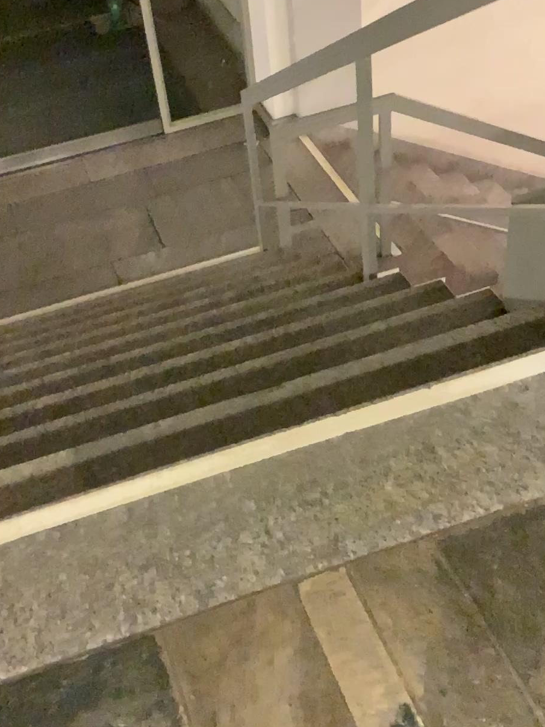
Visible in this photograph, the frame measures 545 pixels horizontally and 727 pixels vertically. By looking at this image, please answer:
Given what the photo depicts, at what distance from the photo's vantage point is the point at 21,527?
1.73 meters

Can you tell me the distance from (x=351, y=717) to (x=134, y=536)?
19.9 inches

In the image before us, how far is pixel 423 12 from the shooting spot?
7.51ft

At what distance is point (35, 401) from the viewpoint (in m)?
2.64

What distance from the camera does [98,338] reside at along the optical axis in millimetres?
3378

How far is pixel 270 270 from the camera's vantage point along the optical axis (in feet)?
13.2

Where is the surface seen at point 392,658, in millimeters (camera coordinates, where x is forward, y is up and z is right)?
(1485, -447, 180)

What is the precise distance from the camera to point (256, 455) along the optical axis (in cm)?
181

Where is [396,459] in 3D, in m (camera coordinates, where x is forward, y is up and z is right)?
(1.78, -0.18, 0.23)

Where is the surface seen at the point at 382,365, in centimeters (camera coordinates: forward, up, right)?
(221, 0, 25)

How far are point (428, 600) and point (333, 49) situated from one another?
5.85 feet

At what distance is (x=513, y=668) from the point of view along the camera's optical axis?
1460 millimetres

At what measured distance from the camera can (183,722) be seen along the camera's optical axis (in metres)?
1.44

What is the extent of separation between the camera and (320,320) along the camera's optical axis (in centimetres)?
281

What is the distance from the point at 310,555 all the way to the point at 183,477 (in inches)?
11.3
